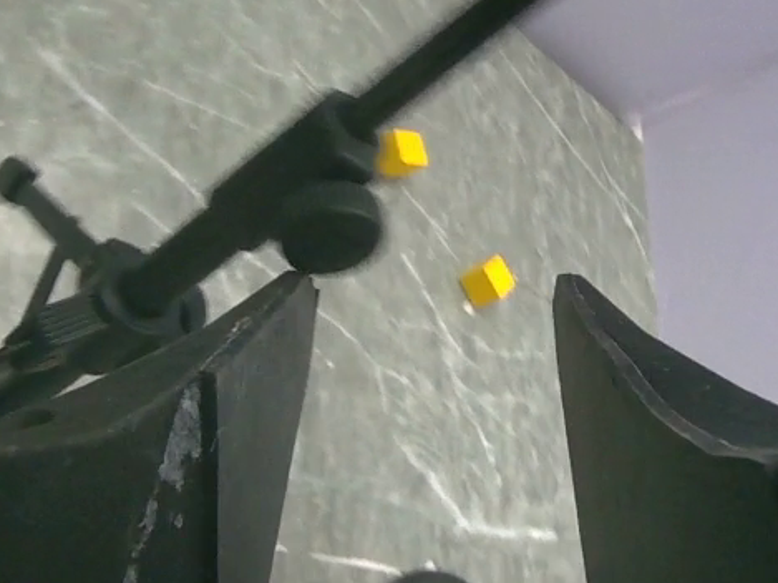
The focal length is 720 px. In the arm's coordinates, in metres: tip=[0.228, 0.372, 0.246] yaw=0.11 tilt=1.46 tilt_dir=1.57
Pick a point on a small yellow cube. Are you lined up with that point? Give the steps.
Small yellow cube: pixel (488, 281)
Spot straight below the gripper: (21, 457)
Error right in the image ≈ 0.260 m
Error up in the image ≈ 0.157 m
Image right, in the arm's axes = (cos(yaw), sin(yaw)) = (cos(0.11), sin(0.11)) = (0.994, 0.110)
Image up, in the arm's axes = (-sin(yaw), cos(yaw)) = (-0.110, 0.994)
Move = error right × image right + error up × image up = 0.260 × (0.994, 0.110) + 0.157 × (-0.110, 0.994) = (0.241, 0.185) m
Target = tip + move = (0.228, 0.372) + (0.241, 0.185) = (0.469, 0.557) m
Distance to move = √(0.241² + 0.185²) = 0.304 m
Lined up (within 0.02 m)? 0.304 ≥ 0.02, so no
